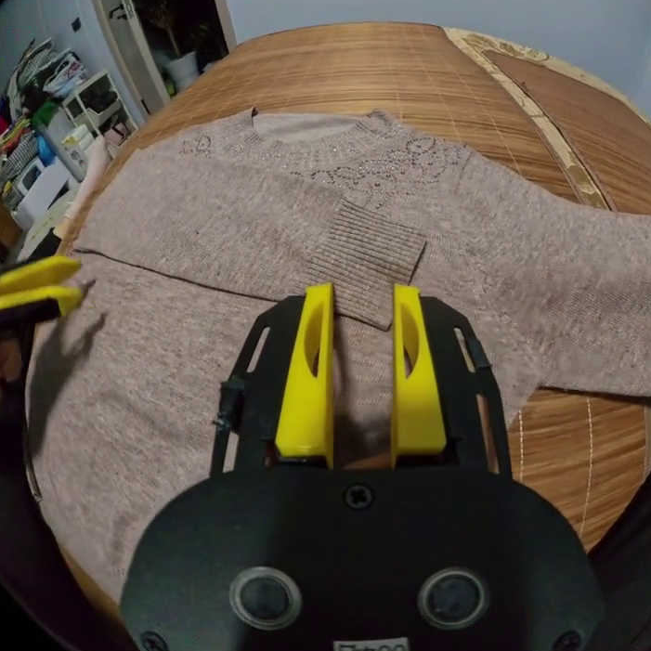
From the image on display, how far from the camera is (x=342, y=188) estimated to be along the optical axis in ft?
0.774

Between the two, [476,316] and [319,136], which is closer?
[476,316]

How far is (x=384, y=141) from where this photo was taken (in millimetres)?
254

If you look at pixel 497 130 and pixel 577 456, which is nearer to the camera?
pixel 577 456

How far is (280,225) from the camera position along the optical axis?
23.0 cm

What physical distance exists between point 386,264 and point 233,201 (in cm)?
18.2

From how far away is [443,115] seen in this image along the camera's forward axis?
26.8 centimetres

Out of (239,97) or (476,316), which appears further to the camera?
(239,97)

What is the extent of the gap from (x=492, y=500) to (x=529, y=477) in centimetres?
15.4

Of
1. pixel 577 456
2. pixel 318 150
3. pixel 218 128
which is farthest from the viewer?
pixel 218 128

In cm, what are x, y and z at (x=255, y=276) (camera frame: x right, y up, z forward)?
(-6.0, 4.1, 21.6)

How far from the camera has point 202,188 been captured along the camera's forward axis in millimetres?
274

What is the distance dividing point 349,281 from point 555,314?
0.525 ft

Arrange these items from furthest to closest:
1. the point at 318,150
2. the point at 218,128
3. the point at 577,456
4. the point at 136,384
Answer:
the point at 218,128 > the point at 318,150 > the point at 136,384 > the point at 577,456

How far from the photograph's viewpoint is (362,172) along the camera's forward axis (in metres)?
0.241

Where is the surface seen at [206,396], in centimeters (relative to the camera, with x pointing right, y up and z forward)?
(-9.3, -5.5, 19.1)

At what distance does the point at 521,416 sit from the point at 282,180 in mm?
307

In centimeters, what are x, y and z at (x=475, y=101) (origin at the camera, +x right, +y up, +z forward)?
(23.5, 36.7, 27.7)

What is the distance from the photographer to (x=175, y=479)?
0.171 m

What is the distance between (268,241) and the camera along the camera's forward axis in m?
0.226

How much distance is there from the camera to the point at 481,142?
0.238 meters

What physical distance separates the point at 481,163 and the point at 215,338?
0.322 m

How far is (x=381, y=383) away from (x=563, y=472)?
0.160 metres
